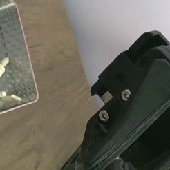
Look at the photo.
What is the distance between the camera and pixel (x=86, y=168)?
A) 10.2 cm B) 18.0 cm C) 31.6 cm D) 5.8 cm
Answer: A) 10.2 cm
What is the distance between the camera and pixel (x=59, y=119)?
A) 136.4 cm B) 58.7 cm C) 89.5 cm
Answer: B) 58.7 cm
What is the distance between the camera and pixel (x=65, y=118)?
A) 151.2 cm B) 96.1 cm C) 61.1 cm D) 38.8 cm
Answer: C) 61.1 cm
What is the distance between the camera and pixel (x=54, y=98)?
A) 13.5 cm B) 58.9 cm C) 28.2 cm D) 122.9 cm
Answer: B) 58.9 cm
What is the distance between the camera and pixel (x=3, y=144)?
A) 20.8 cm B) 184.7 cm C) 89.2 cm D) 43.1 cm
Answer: D) 43.1 cm
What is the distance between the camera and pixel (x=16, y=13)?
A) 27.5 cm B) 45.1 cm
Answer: B) 45.1 cm
